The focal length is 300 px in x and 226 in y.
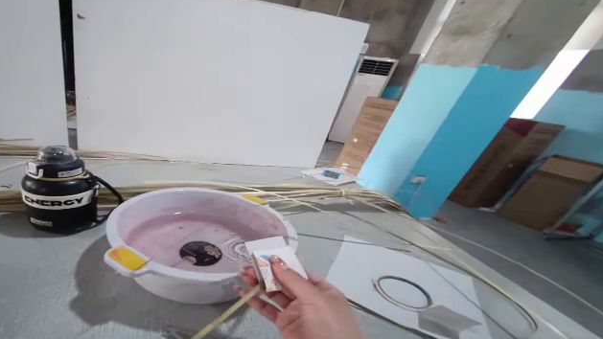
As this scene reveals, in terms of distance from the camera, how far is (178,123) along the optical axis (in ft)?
2.906

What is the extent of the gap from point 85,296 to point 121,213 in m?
0.154

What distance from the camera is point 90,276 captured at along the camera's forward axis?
0.367 meters

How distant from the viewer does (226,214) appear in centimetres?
55.2

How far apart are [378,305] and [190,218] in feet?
1.223

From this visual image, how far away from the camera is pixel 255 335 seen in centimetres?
36.0

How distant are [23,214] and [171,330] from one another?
16.13 inches

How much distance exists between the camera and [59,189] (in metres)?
0.409

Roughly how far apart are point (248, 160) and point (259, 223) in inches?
22.20

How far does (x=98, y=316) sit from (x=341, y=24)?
108.3 centimetres

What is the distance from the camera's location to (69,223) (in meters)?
0.439

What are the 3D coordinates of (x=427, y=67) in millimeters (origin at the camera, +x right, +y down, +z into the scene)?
(887, -999, 2640)

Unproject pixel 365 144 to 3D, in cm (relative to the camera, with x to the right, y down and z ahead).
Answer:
(59.9, -31.9, 331.8)

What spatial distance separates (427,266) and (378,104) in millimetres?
2831

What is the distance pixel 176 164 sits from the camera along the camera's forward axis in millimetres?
925

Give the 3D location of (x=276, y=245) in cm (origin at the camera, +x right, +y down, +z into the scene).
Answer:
(-2.8, 10.9, 32.5)

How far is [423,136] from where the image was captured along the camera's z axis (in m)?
2.671

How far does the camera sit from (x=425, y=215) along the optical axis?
134.18 inches
